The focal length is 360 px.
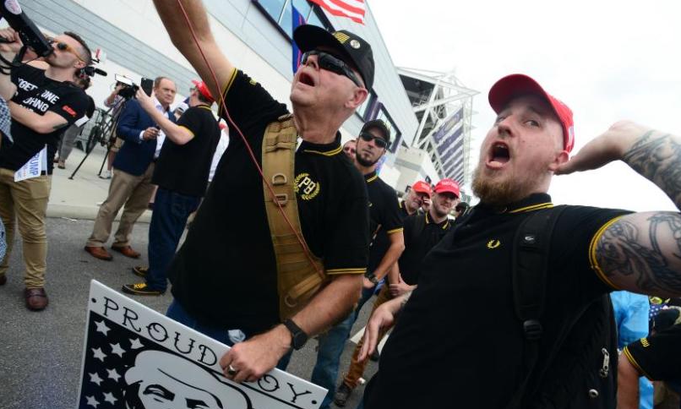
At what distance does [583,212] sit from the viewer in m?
1.08

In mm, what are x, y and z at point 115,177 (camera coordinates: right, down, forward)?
(-2698, -335, 4579)

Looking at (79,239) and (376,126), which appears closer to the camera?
(376,126)

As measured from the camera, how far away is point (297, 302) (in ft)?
5.21

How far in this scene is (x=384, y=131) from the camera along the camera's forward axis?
3.69 meters

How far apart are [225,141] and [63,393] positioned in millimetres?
4387

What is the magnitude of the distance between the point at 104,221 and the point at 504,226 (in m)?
4.62

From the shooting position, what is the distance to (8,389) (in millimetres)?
2223

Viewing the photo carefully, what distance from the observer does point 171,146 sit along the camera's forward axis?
4.03 metres

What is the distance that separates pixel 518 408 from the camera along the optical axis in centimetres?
108

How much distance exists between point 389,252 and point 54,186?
17.0 ft

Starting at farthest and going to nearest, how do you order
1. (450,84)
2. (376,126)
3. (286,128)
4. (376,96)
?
(450,84) → (376,96) → (376,126) → (286,128)

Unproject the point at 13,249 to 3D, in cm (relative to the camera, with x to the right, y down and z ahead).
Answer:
(-322, 44, 382)

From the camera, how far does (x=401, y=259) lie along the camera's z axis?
4.52m

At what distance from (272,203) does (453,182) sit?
12.0ft

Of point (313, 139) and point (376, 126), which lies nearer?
point (313, 139)

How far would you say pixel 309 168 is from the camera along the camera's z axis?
62.6 inches

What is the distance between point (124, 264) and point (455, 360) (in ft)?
14.7

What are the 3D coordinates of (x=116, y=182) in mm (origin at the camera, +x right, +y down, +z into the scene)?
(-2683, -263, 4570)

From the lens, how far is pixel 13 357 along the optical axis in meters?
2.48

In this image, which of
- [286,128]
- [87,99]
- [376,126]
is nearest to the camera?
[286,128]

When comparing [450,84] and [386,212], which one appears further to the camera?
[450,84]

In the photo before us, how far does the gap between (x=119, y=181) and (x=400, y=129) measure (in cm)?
2749
